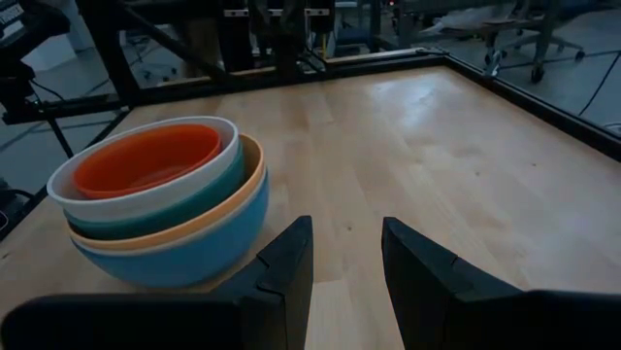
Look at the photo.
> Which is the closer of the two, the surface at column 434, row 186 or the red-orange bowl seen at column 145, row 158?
the red-orange bowl seen at column 145, row 158
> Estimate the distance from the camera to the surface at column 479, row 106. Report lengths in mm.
530 mm
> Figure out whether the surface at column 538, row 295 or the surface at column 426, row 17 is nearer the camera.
the surface at column 538, row 295
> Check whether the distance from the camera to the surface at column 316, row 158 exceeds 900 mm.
no
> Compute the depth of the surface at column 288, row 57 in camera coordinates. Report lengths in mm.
695 mm
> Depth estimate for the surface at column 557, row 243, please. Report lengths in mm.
276 mm
